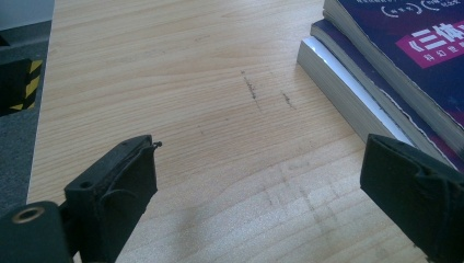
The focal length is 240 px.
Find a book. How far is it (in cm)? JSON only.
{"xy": [371, 119], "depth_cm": 13.4}
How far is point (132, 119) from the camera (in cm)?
16.3
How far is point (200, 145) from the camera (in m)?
0.15
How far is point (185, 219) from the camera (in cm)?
12.4
